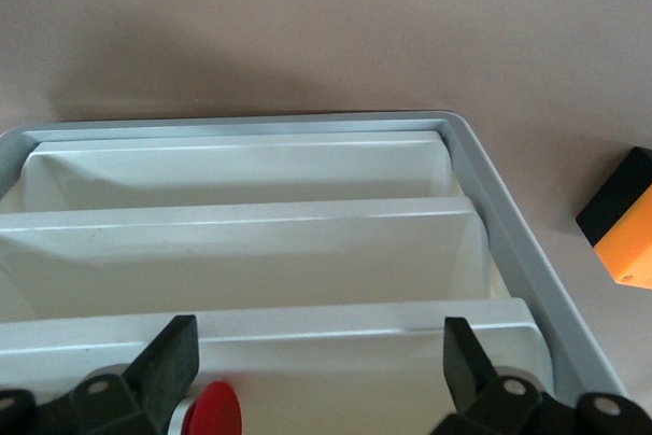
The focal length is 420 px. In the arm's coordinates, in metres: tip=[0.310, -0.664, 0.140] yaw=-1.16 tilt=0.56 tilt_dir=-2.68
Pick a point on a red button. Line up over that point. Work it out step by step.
Red button: pixel (212, 412)
Spot straight below the gripper: (321, 338)
Error right in the picture: about -0.044 m
Error up in the picture: about -0.020 m
Picture right, in the arm's axes = (cos(yaw), sin(yaw)) = (cos(-1.16), sin(-1.16)) = (0.399, -0.917)
Picture up, in the arm's axes = (-sin(yaw), cos(yaw)) = (0.917, 0.399)
Move = error right * picture right + error up * picture up = -0.044 * (0.399, -0.917) + (-0.020) * (0.917, 0.399) = (-0.036, 0.032) m
Goal = tip + move = (0.310, -0.664) + (-0.036, 0.032) = (0.274, -0.632) m
Length of the move = sqrt((-0.036)^2 + 0.032^2) = 0.048 m
Lined up before moving (within 0.02 m)? 0.048 >= 0.02, so no
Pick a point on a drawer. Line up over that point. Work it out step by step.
Drawer: pixel (355, 320)
Spot straight below the gripper: (321, 338)
Error right in the picture: about 0.015 m
Error up in the picture: about 0.013 m
Picture right, in the arm's axes = (cos(yaw), sin(yaw)) = (cos(-1.16), sin(-1.16)) = (0.399, -0.917)
Picture up, in the arm's axes = (-sin(yaw), cos(yaw)) = (0.917, 0.399)
Move = error right * picture right + error up * picture up = 0.015 * (0.399, -0.917) + 0.013 * (0.917, 0.399) = (0.018, -0.009) m
Goal = tip + move = (0.310, -0.664) + (0.018, -0.009) = (0.328, -0.673) m
Length of the move = sqrt(0.018^2 + (-0.009)^2) = 0.02012 m
Lined up before moving (within 0.02 m)? 0.02012 >= 0.02, so no
